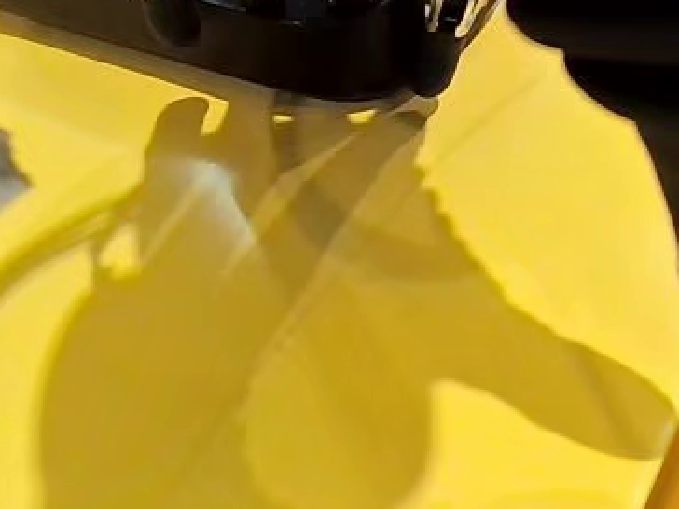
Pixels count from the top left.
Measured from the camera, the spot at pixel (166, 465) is twelve centimetres away.
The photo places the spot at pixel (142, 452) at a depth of twelve centimetres.
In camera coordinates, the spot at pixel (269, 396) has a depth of thirteen centimetres.
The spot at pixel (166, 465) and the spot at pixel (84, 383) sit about three centimetres from each other.
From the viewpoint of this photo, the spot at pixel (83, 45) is twenty centimetres away.
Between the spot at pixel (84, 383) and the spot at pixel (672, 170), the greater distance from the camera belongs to the spot at pixel (84, 383).
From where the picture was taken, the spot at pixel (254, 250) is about fifteen centimetres away.
